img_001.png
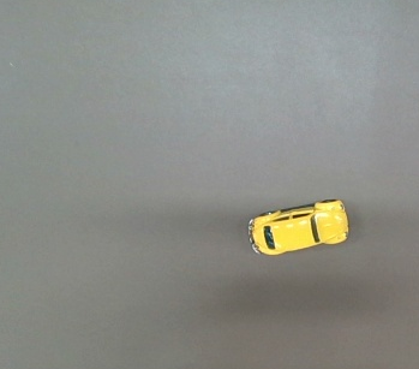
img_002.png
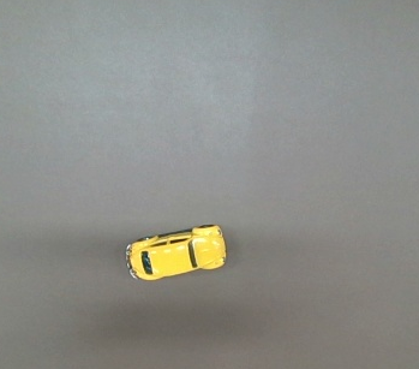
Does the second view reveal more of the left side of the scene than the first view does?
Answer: no
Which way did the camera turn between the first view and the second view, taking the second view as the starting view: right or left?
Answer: left
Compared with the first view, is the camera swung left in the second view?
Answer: no
